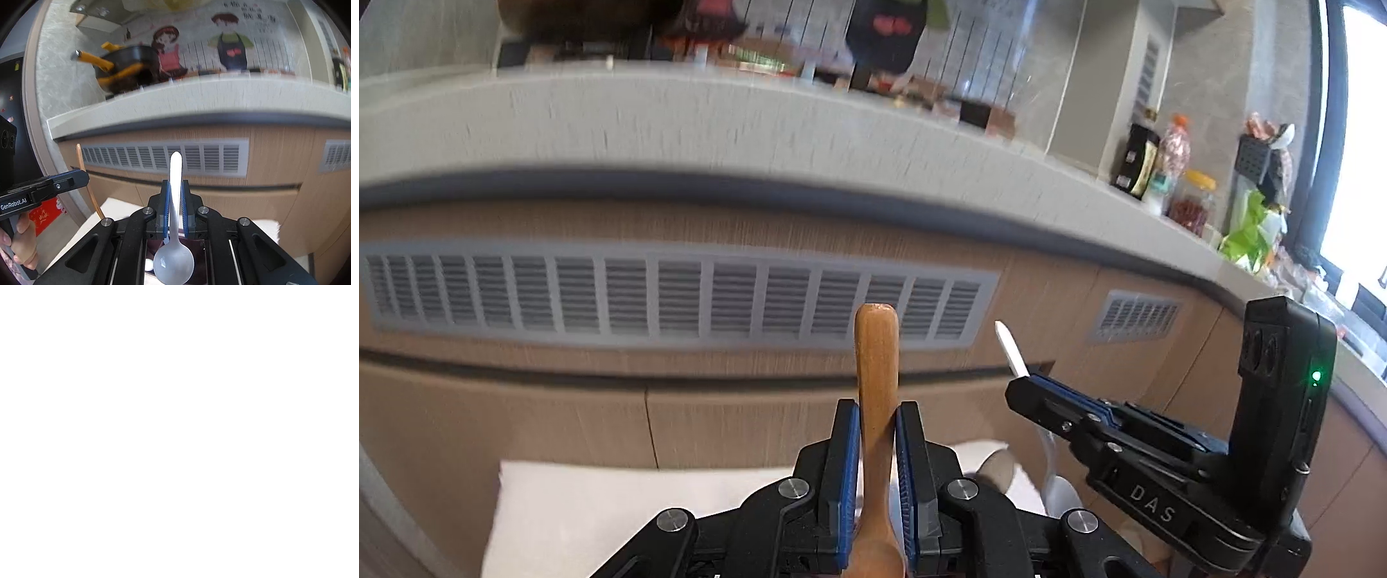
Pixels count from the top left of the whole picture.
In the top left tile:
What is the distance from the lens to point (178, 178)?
4.83 inches

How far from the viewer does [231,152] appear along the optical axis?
23.5 cm

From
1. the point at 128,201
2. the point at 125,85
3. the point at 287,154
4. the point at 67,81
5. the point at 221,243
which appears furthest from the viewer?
the point at 67,81

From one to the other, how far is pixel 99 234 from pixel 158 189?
0.297 metres

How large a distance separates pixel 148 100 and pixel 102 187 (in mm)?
403

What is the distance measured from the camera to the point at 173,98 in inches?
8.22

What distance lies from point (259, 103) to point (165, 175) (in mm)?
247

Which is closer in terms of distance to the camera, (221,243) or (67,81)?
(221,243)

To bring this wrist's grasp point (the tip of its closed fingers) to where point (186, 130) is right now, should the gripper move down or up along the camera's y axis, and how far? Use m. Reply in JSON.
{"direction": "up", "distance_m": 0.070}

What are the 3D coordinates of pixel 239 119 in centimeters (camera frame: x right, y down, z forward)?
(10.9, -5.0, 20.7)

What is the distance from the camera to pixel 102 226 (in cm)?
6.1

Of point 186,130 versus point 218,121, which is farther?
point 186,130

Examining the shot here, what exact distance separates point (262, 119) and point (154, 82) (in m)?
0.513

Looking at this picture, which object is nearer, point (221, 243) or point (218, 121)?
point (221, 243)

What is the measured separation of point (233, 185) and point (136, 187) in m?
0.268

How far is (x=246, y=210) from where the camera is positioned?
10.66 inches

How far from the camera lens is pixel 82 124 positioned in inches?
12.57

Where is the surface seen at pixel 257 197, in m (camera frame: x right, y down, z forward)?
(0.185, 0.108, 0.249)

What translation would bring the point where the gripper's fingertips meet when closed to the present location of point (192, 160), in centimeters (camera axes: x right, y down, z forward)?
(3.3, -1.5, 14.0)

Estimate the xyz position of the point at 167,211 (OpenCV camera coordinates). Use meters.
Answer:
(-0.005, 0.042, 0.085)

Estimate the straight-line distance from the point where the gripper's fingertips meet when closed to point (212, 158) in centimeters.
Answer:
14.4

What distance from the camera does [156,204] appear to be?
92 mm

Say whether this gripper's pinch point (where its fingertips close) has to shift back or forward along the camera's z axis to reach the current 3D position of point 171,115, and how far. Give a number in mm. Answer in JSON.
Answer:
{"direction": "forward", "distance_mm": 95}

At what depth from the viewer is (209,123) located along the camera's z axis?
0.230m

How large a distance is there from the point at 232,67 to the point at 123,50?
1.843 feet

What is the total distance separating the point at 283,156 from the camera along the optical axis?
19.7 cm

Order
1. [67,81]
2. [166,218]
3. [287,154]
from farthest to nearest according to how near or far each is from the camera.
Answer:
[67,81], [287,154], [166,218]
